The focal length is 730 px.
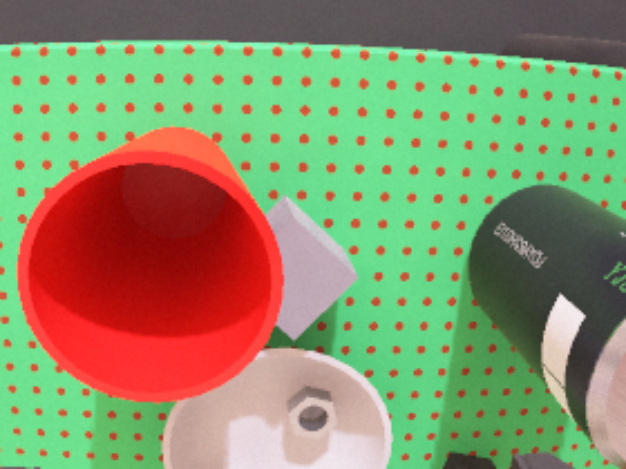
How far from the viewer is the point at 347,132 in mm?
286

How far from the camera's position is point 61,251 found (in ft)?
0.654

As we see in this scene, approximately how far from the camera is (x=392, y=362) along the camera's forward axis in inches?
12.49

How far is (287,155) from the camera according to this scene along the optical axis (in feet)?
0.936

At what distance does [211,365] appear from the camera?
0.628ft

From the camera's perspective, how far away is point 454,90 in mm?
286

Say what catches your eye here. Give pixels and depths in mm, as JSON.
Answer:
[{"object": "cube", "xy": [307, 266], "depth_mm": 263}, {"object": "nut", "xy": [311, 400], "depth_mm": 300}, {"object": "bowl", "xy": [260, 450], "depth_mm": 318}, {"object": "cup", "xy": [150, 271], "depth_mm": 252}, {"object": "can", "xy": [618, 324], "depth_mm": 191}]

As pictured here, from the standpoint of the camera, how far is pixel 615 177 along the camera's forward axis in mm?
306
